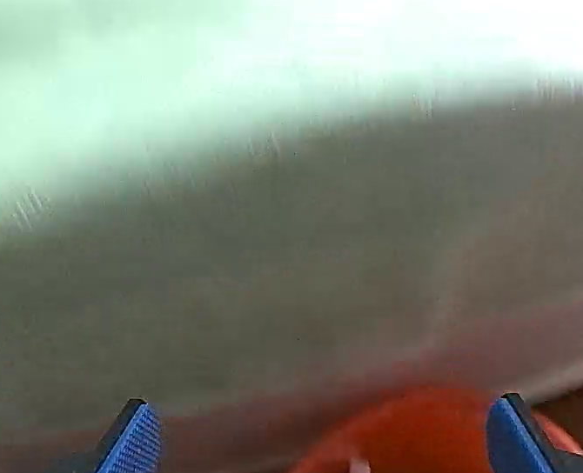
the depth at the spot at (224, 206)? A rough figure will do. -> 14 cm
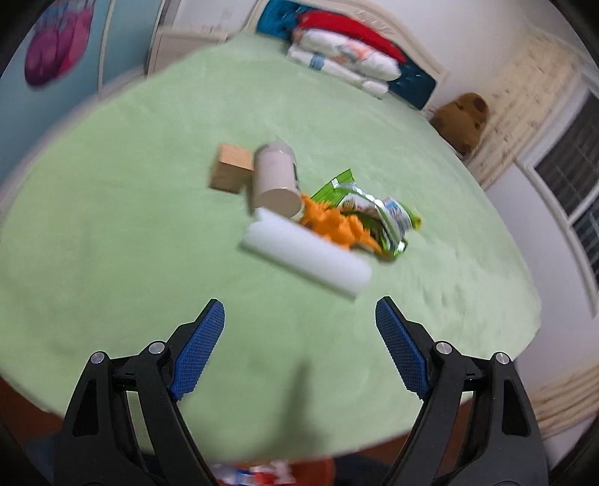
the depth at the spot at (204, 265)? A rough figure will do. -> 17 cm
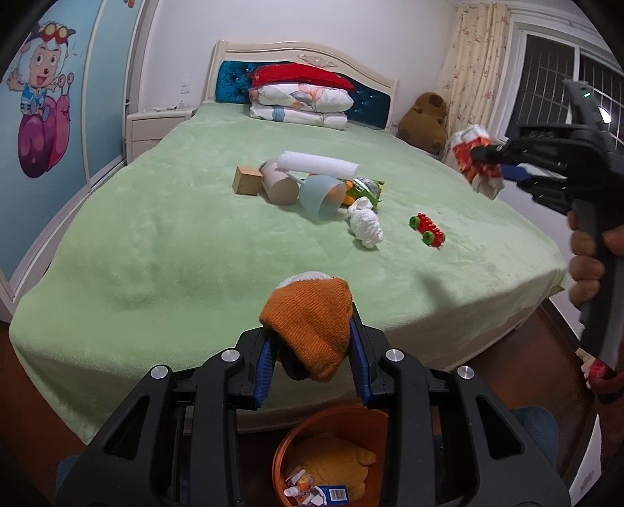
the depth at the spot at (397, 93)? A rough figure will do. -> 194 cm
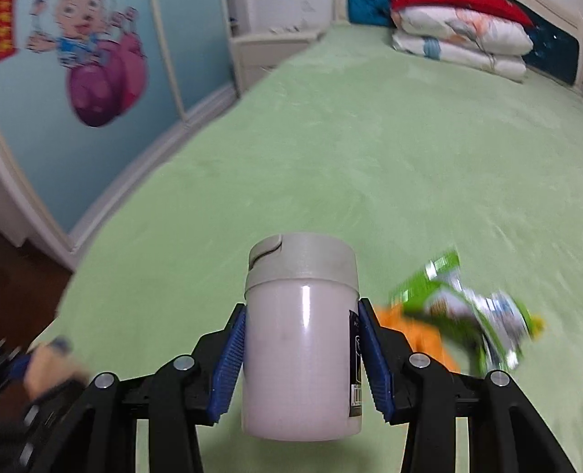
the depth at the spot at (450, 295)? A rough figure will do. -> 19 cm
